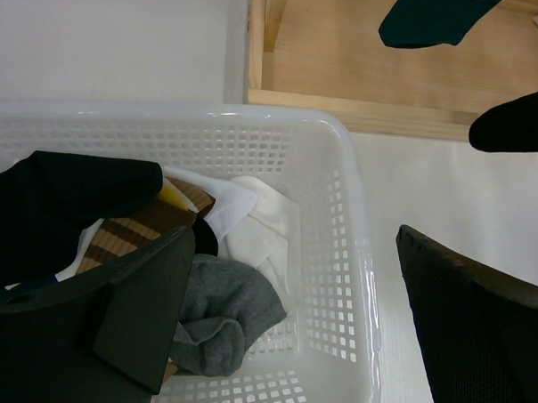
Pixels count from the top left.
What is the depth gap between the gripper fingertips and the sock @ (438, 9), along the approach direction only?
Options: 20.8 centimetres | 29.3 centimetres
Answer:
20.8 centimetres
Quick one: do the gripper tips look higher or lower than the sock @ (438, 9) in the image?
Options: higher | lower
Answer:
lower
